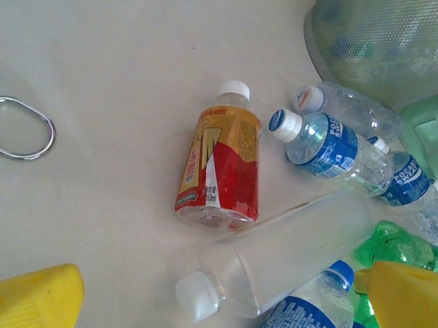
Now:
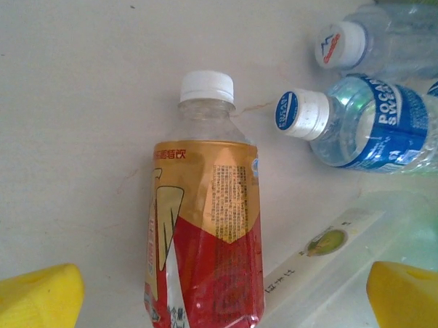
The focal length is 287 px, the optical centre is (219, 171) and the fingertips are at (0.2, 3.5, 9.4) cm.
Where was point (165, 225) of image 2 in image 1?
[208, 146]
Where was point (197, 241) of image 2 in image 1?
[228, 153]
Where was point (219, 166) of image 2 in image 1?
[244, 121]
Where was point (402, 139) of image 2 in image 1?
[343, 147]
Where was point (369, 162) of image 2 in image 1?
[323, 161]
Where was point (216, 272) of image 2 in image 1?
[237, 174]
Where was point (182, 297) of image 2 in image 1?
[216, 181]
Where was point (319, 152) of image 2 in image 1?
[291, 152]
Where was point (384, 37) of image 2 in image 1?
[333, 98]
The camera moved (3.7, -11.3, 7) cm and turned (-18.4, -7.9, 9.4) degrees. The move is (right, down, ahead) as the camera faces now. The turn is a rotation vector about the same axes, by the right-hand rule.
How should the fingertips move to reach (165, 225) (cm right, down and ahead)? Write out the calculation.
Same point in image 1: (208, 146)
Lens distortion: small
Without the rotation = (208, 146) rotated by (18.4, 7.9, -9.4) degrees = (236, 46)
Shift in y = 46 - 225 = -179 px
Pixels from centre = 46 - 171 = -125 px
Depth = (focal length × move down - pixels from centre × move ahead) / shift = (287 × (-11.3) - (-125) × 7) / (-179) = (-3243.1 - (-875)) / (-179) = -2368.1 / (-179) = 13.2 cm
Right of the camera = (x - centre x) × depth / focal length = (165 - 219) × 13.2 / 287 = -2.5 cm
Down from the camera = (y - centre y) × depth / focal length = (225 - 171) × 13.2 / 287 = 2.5 cm
From the fingertips = (right, down, depth) - fingertips = (-2.5, 2.5, 13.2) - (0.2, 3.5, 9.4) = (-2.7, -1.0, 3.8) cm
Is that point where the fingertips would close? no
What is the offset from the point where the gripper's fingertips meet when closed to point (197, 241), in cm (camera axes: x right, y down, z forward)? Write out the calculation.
Same point in image 1: (228, 153)
Lens distortion: small
Without the rotation = (228, 153) rotated by (18.4, 7.9, -9.4) degrees = (259, 50)
Shift in y = 50 - 241 = -191 px
Pixels from centre = 50 - 171 = -121 px
Depth = (focal length × move down - pixels from centre × move ahead) / shift = (287 × (-11.3) - (-121) × 7) / (-191) = (-3243.1 - (-847)) / (-191) = -2396.1 / (-191) = 12.5 cm
Right of the camera = (x - centre x) × depth / focal length = (197 - 219) × 12.5 / 287 = -1.0 cm
Down from the camera = (y - centre y) × depth / focal length = (241 - 171) × 12.5 / 287 = 3.0 cm
From the fingertips = (right, down, depth) - fingertips = (-1.0, 3.0, 12.5) - (0.2, 3.5, 9.4) = (-1.2, -0.5, 3.1) cm
Is that point where the fingertips would close? no
